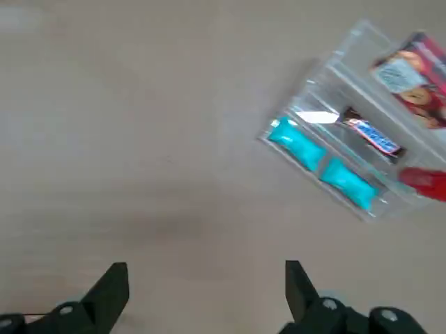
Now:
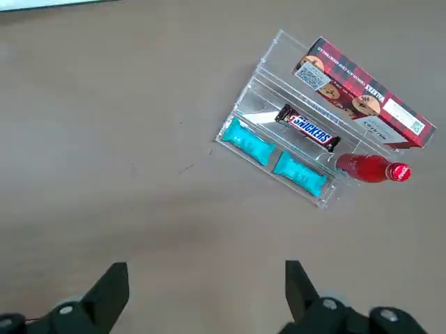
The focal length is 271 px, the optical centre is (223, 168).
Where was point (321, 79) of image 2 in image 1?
[410, 80]
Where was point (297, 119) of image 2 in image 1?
[361, 124]
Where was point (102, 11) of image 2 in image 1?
out of view
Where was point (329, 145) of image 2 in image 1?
[395, 156]
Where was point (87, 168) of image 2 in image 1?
[118, 155]
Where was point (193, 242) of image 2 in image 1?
[224, 246]
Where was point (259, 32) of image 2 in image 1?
[321, 23]
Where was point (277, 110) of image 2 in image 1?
[339, 112]
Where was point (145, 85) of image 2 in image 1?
[190, 71]
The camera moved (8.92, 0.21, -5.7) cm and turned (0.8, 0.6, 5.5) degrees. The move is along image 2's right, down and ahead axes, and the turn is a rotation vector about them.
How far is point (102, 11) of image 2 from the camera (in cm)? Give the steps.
Same point in image 1: out of view, so can't triangulate
Depth by eye ≈ 63.1 cm
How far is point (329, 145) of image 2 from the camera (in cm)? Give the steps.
Same point in image 1: (395, 156)
Lens distortion: small
With the camera's turn undone = (395, 156) rotated by (-0.8, -0.6, -5.5) degrees = (389, 144)
Shift in x = 389 - 329 = 60 px
Pixels from centre = 389 - 223 = 166 px
Depth = (focal length * move right - pixels from centre * move ahead) / shift = (271 * 8.92 - 166 * (-5.7)) / 60 = (2417.32 - (-946.2)) / 60 = 3363.52 / 60 = 56.1 cm
